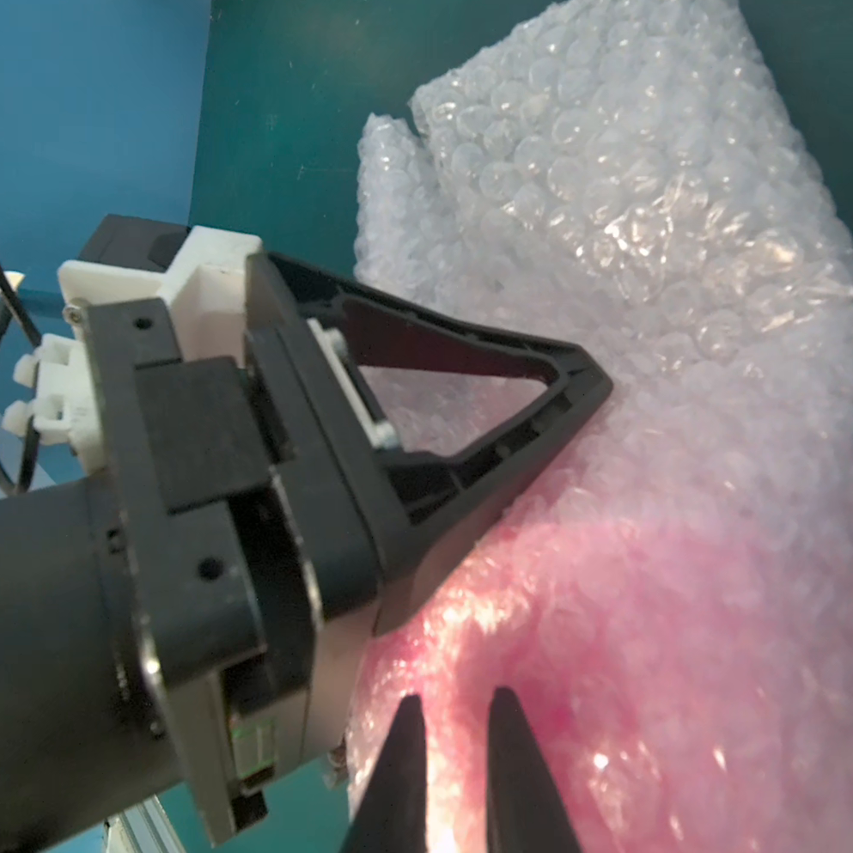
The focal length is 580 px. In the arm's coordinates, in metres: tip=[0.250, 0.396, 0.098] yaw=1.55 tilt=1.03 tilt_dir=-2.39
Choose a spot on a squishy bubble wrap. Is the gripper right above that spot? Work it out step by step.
Squishy bubble wrap: pixel (612, 624)
Going straight down, the gripper lands at: (474, 739)
Gap right in the picture ~ 0.014 m
Gap up in the picture ~ 0.017 m
Picture right, in the arm's axes = (cos(yaw), sin(yaw)) = (cos(1.55), sin(1.55)) = (0.021, 1.000)
Picture up, in the arm's axes = (-sin(yaw), cos(yaw)) = (-1.000, 0.021)
Move = gap right * picture right + gap up * picture up = 0.014 * (0.021, 1.000) + 0.017 * (-1.000, 0.021) = (-0.017, 0.014) m
New position = tip + move = (0.250, 0.396) + (-0.017, 0.014) = (0.233, 0.410) m
Length of the move = sqrt((-0.017)**2 + 0.014**2) = 0.022 m
Lined up (within 0.02 m)? 0.022 >= 0.02, so no
